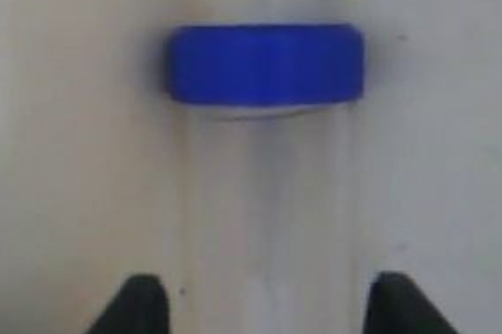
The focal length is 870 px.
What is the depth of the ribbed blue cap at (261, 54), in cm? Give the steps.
Actual size: about 1.1 cm
Endpoints: (261, 26), (263, 107)
Size in pixels = sqrt((263 - 261)^2 + (107 - 26)^2) = 81 px
Depth = focal length * actual size / size in pixels = 870 * 1.1 / 81 = 11.8 cm
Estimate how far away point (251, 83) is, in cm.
11.7
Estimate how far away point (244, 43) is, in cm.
11.8
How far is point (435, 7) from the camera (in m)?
0.136
